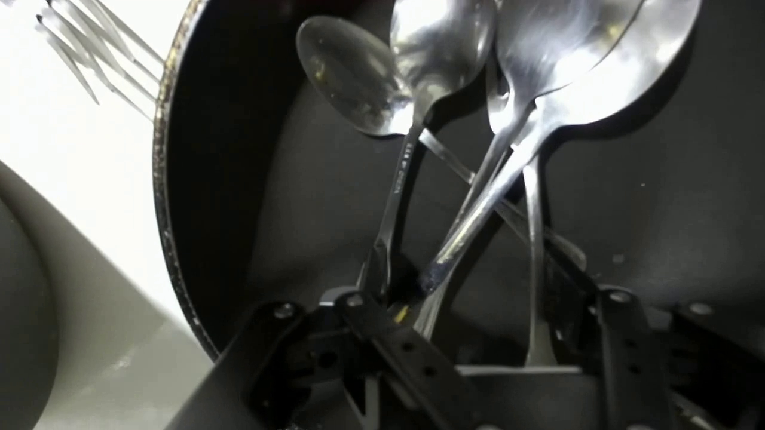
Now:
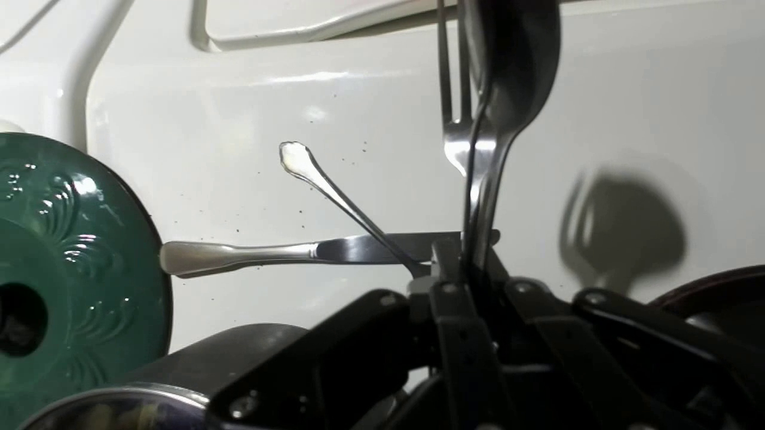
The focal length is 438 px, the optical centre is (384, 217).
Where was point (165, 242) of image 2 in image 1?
out of view
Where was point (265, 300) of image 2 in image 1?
out of view
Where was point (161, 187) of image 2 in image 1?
out of view
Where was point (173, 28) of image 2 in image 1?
out of view
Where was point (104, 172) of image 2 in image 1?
out of view
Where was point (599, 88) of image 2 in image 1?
out of view
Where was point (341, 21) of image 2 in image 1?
out of view
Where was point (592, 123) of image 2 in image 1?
out of view
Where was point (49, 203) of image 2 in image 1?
out of view
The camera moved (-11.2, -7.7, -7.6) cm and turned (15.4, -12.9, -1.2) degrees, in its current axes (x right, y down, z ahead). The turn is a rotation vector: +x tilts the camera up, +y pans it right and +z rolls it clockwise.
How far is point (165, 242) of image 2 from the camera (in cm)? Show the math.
Same point in image 1: out of view, so can't triangulate
Estimated depth ≈ 30.0 cm
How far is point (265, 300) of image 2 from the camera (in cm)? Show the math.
Same point in image 1: out of view, so can't triangulate
Estimated depth ≈ 29.1 cm
